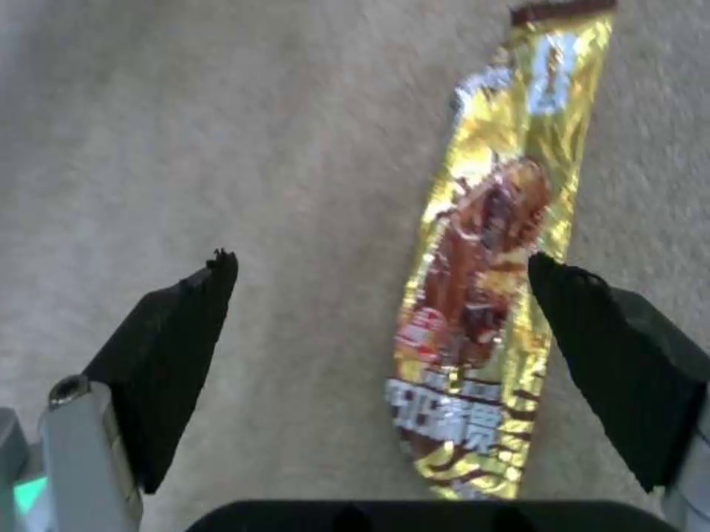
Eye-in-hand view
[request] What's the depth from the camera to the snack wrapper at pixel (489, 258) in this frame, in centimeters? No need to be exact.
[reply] Close to 18 centimeters.
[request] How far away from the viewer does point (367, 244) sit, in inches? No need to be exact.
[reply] I'd say 8 inches.
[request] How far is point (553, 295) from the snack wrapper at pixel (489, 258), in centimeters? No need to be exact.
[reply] Close to 7 centimeters.
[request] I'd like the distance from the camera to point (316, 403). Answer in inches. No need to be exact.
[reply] It's about 8 inches away.
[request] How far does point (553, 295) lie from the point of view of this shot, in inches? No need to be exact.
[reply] Roughly 4 inches.
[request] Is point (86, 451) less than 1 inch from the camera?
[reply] no
